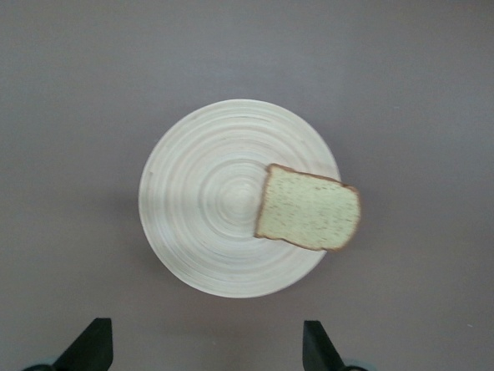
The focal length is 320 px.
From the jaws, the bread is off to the right as seen in the photo.
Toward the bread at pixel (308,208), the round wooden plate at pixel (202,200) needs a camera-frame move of 0.158 m right, 0.011 m down and 0.031 m back.
